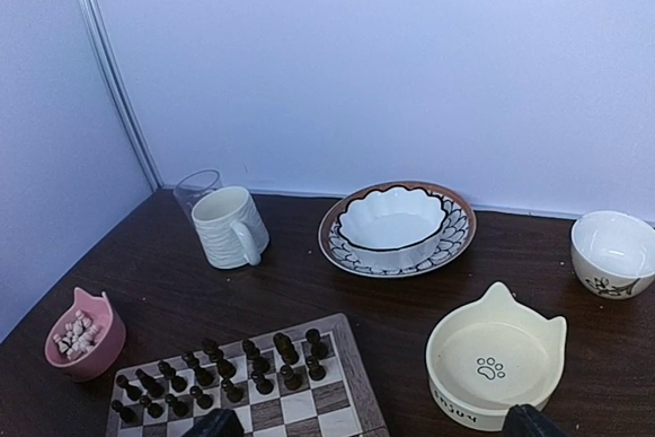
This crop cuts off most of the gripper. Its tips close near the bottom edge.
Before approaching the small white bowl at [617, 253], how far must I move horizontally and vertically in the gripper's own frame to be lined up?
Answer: 0.303 m right, 0.102 m down.
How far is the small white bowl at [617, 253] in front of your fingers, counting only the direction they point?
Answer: 0.290 m.
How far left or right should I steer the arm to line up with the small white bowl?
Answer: 0.303 m right.
